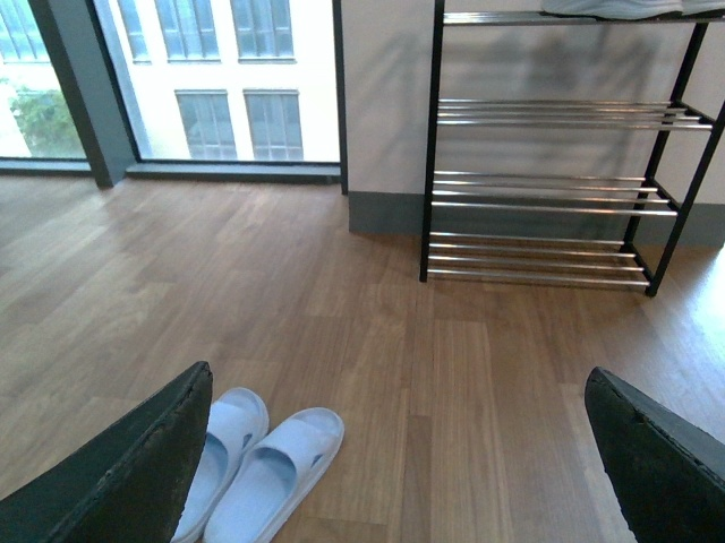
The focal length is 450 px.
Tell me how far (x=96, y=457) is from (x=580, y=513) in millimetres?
679

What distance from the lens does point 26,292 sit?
1073 mm

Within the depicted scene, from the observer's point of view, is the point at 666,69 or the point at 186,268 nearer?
the point at 666,69

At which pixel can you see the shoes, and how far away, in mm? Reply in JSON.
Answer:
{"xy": [272, 476], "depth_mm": 625}

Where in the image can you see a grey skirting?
(385,215)

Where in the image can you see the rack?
[545,191]

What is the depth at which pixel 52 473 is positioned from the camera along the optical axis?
6.3cm

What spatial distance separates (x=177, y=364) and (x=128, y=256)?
0.50 metres

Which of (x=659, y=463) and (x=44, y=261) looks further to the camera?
(x=44, y=261)

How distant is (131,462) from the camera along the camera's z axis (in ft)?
0.23

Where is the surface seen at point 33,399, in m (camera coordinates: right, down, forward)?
(-0.582, 0.218, 0.789)

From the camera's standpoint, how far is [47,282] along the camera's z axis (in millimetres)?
1110

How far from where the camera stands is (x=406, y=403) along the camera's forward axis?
0.74 meters

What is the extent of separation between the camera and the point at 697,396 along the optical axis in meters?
0.73

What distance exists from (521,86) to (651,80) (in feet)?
0.81

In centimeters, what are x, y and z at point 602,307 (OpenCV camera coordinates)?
(49.5, 6.3, 92.9)

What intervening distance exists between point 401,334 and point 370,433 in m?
0.24

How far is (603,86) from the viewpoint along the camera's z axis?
0.90 meters

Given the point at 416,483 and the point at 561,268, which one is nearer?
the point at 416,483

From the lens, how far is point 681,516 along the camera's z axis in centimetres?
7.2
